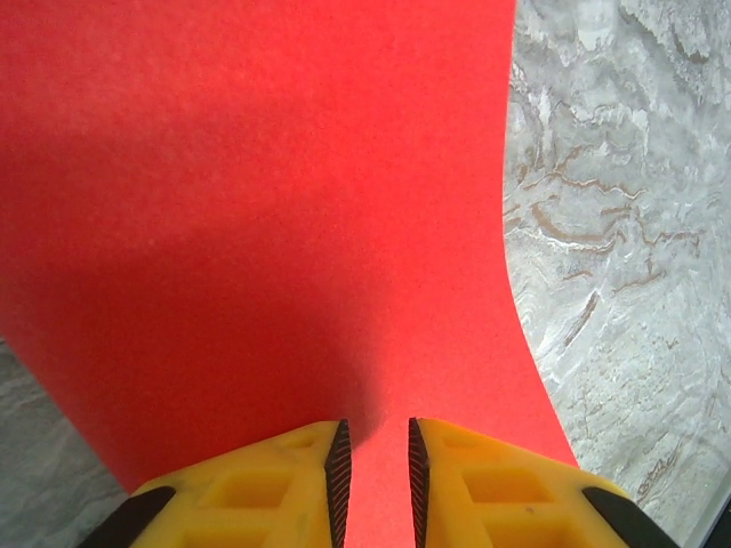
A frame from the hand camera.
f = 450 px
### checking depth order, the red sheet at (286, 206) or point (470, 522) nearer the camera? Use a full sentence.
In the depth comparison of the red sheet at (286, 206) and point (470, 522), the closer one is point (470, 522).

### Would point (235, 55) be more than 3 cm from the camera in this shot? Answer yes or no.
Yes.

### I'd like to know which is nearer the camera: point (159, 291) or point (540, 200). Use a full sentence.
Measured from the camera, the closer of point (159, 291) and point (540, 200) is point (159, 291).

